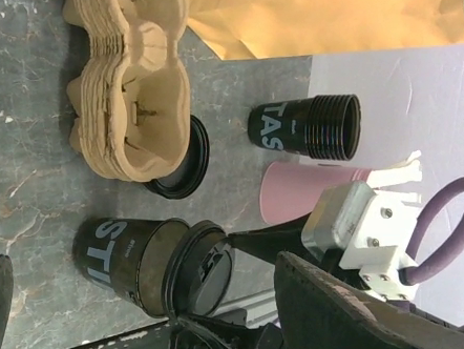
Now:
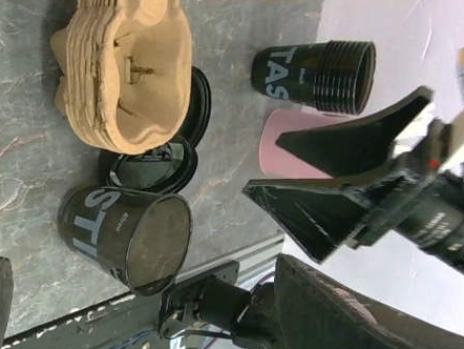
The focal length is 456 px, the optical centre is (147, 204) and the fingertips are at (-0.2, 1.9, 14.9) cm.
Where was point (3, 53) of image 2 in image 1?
[26, 96]
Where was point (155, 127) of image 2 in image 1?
[159, 159]
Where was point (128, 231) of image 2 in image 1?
[137, 255]
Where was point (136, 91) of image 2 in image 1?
[142, 132]
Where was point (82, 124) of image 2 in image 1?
[94, 154]
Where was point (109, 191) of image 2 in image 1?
[117, 222]
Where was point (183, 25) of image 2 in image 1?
[181, 72]
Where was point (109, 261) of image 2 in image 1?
[122, 284]
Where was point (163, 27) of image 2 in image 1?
[164, 74]
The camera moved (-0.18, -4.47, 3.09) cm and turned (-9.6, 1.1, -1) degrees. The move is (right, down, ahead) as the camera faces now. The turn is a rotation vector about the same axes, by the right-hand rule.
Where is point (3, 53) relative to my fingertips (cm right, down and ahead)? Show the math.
Match in image 1: (26, 96)
Lens distortion: small
With the camera's turn undone = (26, 96) rotated by (9.6, -1.1, 1) degrees = (12, 8)
Shift in y = 8 - 53 = -45 px
Pixels from centre = 8 - 204 = -196 px
Depth = (focal length · move down - pixels from centre · move ahead) / shift = (456 · (-4.47) - (-196) · 3.09) / (-45) = (-2038.32 - (-605.64)) / (-45) = -1432.68 / (-45) = 31.8 cm
Right of the camera = (x - centre x) · depth / focal length = (3 - 147) · 31.8 / 456 = -10.0 cm
Down from the camera = (y - centre y) · depth / focal length = (53 - 204) · 31.8 / 456 = -10.5 cm
Offset = (right, down, depth) - fingertips = (-10.0, -10.5, 31.8) - (-0.2, 1.9, 14.9) = (-9.8, -12.4, 16.9) cm
Between the fingers? no
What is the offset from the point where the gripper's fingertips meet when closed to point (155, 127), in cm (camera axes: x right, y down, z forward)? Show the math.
Match in image 1: (159, 159)
Lens distortion: small
With the camera's turn undone = (159, 159) rotated by (9.6, -1.1, 1) degrees = (152, 80)
Shift in y = 80 - 127 = -47 px
Pixels from centre = 80 - 204 = -124 px
Depth = (focal length · move down - pixels from centre · move ahead) / shift = (456 · (-4.47) - (-124) · 3.09) / (-47) = (-2038.32 - (-383.16)) / (-47) = -1655.16 / (-47) = 35.2 cm
Right of the camera = (x - centre x) · depth / focal length = (155 - 147) · 35.2 / 456 = 0.6 cm
Down from the camera = (y - centre y) · depth / focal length = (127 - 204) · 35.2 / 456 = -5.9 cm
Offset = (right, down, depth) - fingertips = (0.6, -5.9, 35.2) - (-0.2, 1.9, 14.9) = (0.8, -7.8, 20.3) cm
Between the fingers? no
